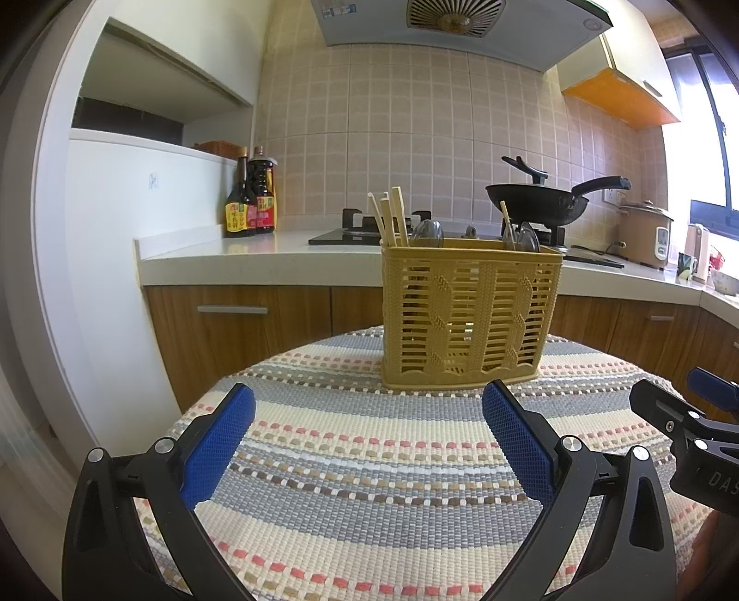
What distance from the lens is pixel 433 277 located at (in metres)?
0.243

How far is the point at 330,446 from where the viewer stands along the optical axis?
0.214 meters

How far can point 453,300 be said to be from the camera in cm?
25.0

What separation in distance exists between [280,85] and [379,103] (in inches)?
15.50

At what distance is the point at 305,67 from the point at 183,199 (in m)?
0.711

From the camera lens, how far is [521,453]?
0.071m

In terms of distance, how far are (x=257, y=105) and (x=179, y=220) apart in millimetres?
619

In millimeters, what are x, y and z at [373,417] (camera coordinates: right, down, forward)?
(3, 103, 249)

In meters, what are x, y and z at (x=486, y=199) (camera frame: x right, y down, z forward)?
(0.424, -0.388, 0.927)

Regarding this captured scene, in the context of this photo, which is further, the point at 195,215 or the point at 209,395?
the point at 195,215

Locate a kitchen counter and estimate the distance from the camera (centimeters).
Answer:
[258, 255], 41.0 centimeters

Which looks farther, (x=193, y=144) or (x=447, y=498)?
(x=193, y=144)

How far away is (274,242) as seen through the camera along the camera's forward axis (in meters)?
0.558

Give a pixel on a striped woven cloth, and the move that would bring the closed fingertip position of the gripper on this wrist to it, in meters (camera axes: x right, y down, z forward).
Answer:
(369,462), offset (0.000, 0.086, 0.068)

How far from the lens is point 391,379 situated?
28.8cm

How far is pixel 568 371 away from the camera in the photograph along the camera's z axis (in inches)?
11.41

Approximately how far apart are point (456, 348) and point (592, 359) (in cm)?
23.2

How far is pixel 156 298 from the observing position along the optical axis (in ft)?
1.485

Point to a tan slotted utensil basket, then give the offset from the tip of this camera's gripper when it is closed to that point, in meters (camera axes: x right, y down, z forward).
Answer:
(469,317), offset (0.093, -0.025, 0.125)

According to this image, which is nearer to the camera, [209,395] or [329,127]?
[209,395]
